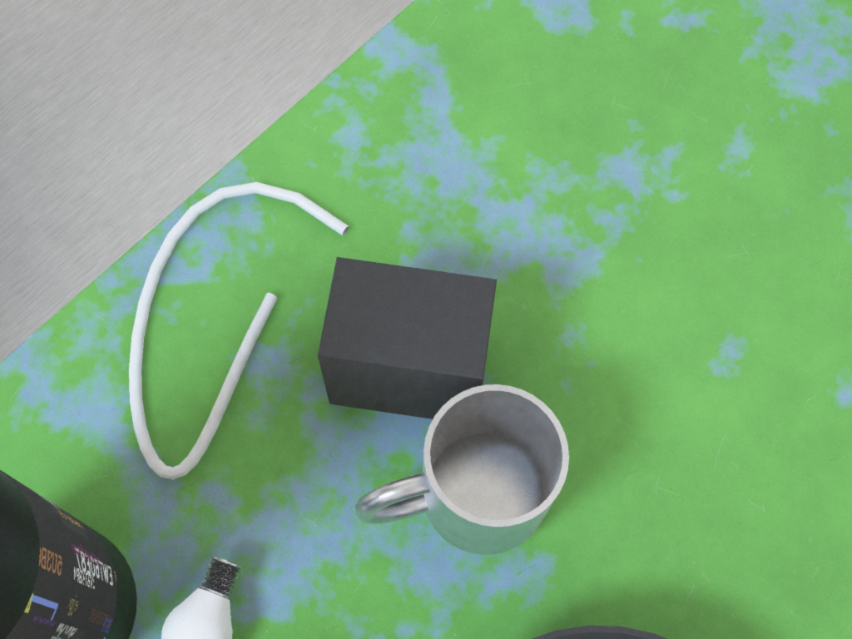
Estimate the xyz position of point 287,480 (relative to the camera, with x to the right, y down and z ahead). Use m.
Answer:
(-0.074, 0.086, 0.575)

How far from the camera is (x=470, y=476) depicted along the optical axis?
573mm

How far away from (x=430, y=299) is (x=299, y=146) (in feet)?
0.58

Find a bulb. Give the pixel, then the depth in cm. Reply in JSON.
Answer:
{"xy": [205, 606], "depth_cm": 52.2}

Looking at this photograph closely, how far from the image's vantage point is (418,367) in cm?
51.0

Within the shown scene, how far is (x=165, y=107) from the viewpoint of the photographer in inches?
63.75

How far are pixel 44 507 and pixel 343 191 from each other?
27.3 centimetres

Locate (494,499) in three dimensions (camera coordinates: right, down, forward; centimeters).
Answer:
(3.6, 9.6, 56.8)

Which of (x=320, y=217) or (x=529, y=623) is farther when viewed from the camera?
(x=320, y=217)

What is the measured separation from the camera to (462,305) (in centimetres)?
52.2

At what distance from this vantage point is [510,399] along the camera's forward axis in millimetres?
518

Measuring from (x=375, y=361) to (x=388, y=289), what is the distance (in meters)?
0.04

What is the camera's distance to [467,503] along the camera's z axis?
1.861ft

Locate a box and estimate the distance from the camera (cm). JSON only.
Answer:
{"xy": [403, 336], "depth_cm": 51.6}

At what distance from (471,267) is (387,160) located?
8.6cm

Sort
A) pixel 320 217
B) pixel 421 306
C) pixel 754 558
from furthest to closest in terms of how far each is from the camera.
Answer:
pixel 320 217, pixel 754 558, pixel 421 306

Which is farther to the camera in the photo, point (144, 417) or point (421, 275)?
point (144, 417)

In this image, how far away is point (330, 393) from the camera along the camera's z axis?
0.57 meters

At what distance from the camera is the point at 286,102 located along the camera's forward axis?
5.332 ft
